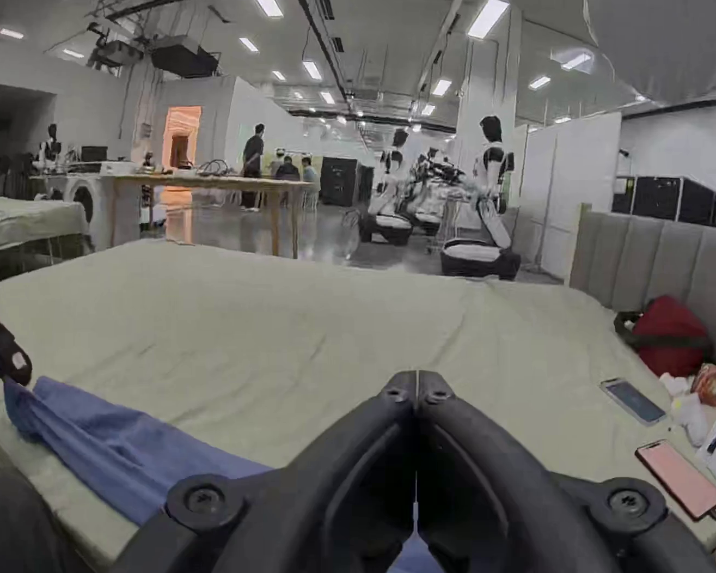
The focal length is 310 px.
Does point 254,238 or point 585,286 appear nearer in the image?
point 585,286

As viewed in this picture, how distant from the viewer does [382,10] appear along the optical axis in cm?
510.7

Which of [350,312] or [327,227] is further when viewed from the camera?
[327,227]

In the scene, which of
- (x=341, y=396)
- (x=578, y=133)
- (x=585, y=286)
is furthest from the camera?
(x=578, y=133)

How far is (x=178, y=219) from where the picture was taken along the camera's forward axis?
4693 mm

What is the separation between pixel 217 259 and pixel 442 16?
7.270 m

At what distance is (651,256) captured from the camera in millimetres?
619

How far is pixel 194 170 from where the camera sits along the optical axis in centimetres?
222.0

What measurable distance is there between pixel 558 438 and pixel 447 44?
7.941 metres

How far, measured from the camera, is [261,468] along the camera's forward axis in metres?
0.323

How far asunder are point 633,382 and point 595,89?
9.771 metres

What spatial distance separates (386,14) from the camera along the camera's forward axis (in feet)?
17.299

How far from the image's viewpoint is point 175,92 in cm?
592.1

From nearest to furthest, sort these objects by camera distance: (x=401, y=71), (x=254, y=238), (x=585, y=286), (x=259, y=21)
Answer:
1. (x=585, y=286)
2. (x=254, y=238)
3. (x=259, y=21)
4. (x=401, y=71)

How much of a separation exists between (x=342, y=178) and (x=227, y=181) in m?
6.351

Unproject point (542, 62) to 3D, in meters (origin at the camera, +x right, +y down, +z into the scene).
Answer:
(4.384, -5.552, 5.290)

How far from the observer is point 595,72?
490.9 centimetres

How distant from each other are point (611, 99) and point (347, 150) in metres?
8.091

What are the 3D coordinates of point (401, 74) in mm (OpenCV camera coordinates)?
(1013, -5956, 7306)

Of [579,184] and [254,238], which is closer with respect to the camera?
[579,184]

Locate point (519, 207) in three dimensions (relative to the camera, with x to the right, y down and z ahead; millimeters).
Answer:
(2156, -1045, 3664)

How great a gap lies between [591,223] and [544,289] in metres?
0.337

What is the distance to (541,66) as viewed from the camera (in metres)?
5.475
